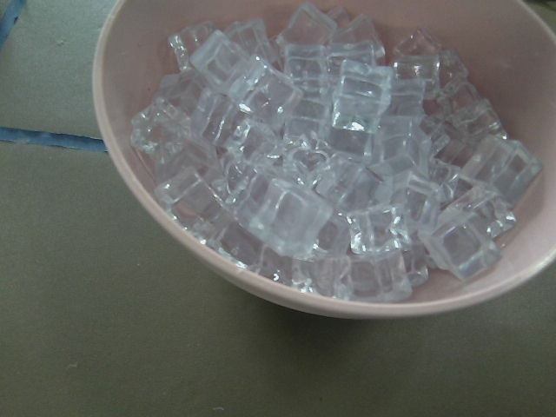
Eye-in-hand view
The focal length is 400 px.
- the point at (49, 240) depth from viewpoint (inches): 8.6
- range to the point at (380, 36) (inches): 9.2
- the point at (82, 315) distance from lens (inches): 8.0
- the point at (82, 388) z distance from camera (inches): 7.4
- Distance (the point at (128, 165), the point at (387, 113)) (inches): 4.9
